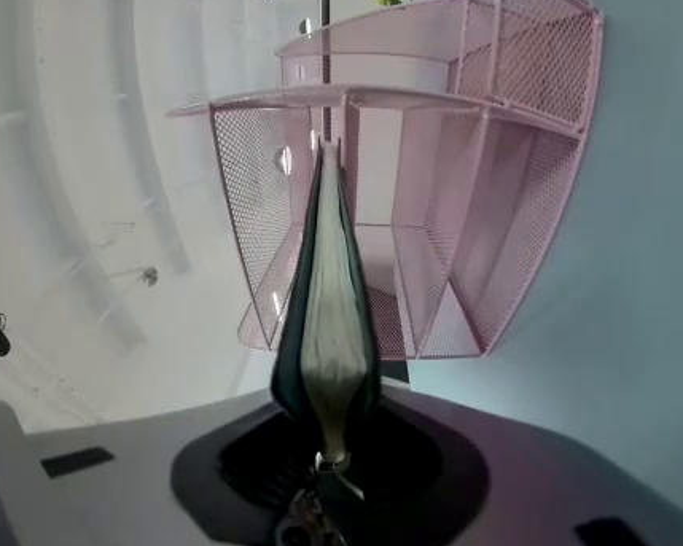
> Which of the spot at pixel x=140, y=195 and the spot at pixel x=394, y=207 is at the greater distance from the camera?
[A] the spot at pixel x=140, y=195
[B] the spot at pixel x=394, y=207
[A] the spot at pixel x=140, y=195
> I'd like the distance from the camera to the spot at pixel x=519, y=226.
[A] 0.043 m
[B] 0.186 m
[C] 0.089 m
[B] 0.186 m
> Work out how far the spot at pixel x=346, y=54 is from the camera's viewpoint.
[A] 0.304 m
[B] 0.146 m
[A] 0.304 m
> Which is farther out, the spot at pixel x=502, y=276 or the spot at pixel x=368, y=62?
[A] the spot at pixel x=502, y=276
[B] the spot at pixel x=368, y=62
[B] the spot at pixel x=368, y=62
> how far away is the spot at pixel x=538, y=273 from the camera in this shot
[A] 0.295 m
[B] 0.163 m
[C] 0.533 m
[B] 0.163 m
